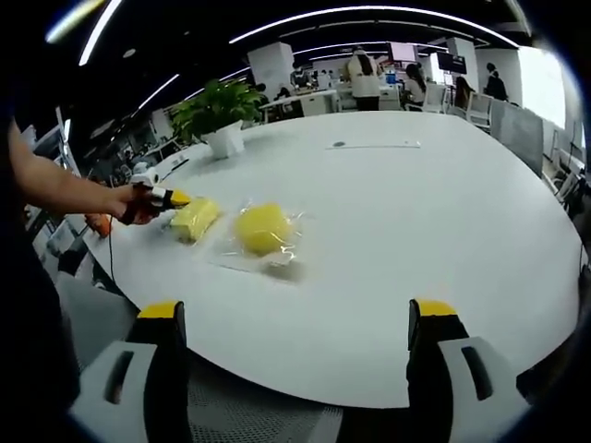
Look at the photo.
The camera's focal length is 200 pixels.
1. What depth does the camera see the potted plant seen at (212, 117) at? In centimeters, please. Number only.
61.1
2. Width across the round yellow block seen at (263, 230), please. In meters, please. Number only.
0.074
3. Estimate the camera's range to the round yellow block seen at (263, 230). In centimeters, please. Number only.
26.5
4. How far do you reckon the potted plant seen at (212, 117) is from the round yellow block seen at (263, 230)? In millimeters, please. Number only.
588
